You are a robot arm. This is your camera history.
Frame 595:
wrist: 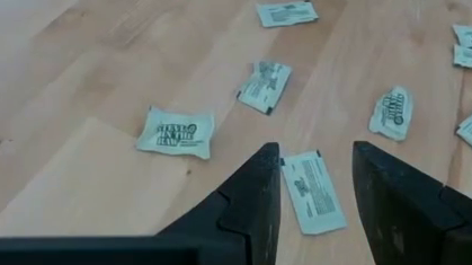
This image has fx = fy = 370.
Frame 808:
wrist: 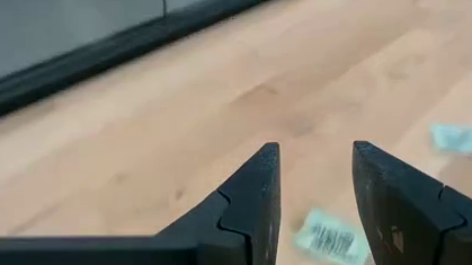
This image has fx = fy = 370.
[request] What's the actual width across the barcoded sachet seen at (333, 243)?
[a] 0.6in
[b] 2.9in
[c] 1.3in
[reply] c
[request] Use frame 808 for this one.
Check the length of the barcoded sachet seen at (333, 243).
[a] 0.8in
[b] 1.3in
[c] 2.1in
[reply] c
